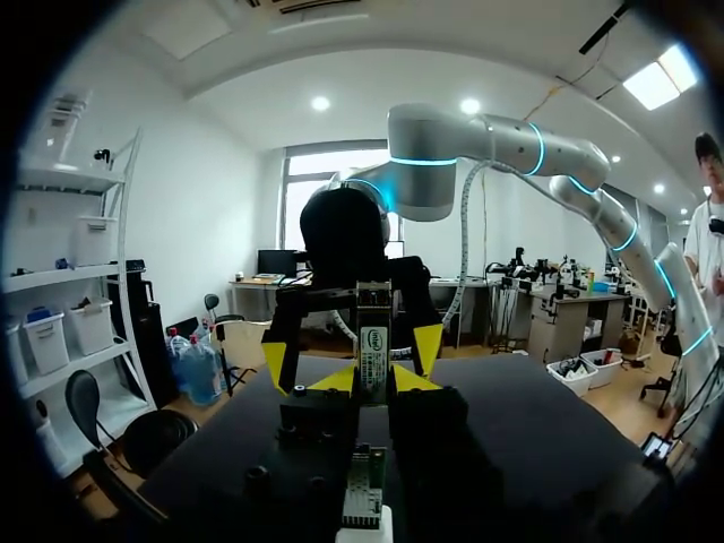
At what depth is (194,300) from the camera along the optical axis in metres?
1.876

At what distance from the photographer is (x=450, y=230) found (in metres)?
2.828

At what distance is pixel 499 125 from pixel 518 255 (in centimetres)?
203.7

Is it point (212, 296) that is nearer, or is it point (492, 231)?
point (212, 296)

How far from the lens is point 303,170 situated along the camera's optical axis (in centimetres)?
307.1

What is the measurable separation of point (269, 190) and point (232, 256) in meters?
1.153

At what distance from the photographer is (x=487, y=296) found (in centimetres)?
255.0

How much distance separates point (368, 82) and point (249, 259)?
2535 mm

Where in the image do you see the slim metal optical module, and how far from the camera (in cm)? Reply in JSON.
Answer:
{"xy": [373, 354], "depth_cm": 11.9}

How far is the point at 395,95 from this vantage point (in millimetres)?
1790

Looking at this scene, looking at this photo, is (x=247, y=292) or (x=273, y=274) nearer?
(x=247, y=292)

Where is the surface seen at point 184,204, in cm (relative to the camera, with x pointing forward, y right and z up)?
(166.7, -179.5, 69.2)

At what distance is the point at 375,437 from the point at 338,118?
2820 mm

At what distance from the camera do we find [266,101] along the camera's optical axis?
171.5 cm

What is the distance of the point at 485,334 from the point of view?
248.9cm

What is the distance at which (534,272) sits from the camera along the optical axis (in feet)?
5.615

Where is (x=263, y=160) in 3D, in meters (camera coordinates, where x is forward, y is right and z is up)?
(2.927, -1.617, 1.713)

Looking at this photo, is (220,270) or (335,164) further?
(335,164)
